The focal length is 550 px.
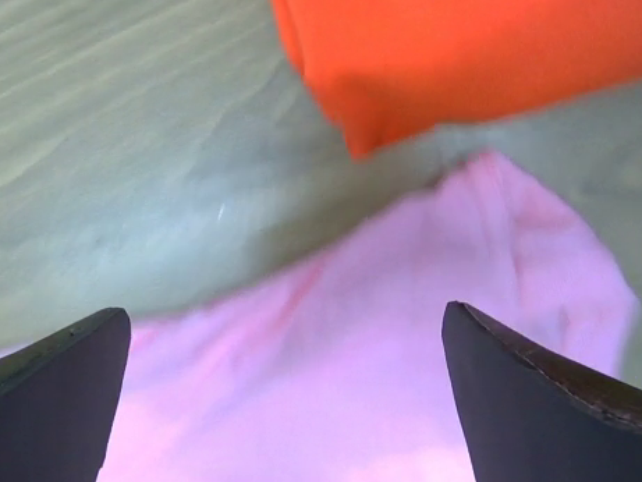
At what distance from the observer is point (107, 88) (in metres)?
0.216

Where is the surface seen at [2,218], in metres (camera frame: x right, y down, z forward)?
(-0.137, -0.010, 0.230)

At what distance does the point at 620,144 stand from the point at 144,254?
18.6cm

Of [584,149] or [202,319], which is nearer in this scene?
[584,149]

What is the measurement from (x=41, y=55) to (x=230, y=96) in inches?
3.16

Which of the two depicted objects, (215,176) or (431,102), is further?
(215,176)

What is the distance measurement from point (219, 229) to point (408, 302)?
8.1 centimetres

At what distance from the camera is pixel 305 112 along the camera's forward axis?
209mm

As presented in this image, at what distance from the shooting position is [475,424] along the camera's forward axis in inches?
4.91

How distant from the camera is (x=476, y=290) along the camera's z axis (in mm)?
213

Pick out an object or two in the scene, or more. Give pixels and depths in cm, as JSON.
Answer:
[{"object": "orange t-shirt", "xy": [482, 6], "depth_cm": 16.1}]

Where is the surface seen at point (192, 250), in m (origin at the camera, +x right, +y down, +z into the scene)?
(-0.052, 0.004, 0.223)

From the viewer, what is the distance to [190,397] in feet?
0.769

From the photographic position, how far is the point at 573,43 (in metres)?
0.164

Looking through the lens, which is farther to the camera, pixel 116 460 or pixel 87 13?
pixel 116 460

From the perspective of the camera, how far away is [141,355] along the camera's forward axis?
0.234 m

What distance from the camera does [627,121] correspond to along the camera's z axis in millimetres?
197

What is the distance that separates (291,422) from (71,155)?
0.144m
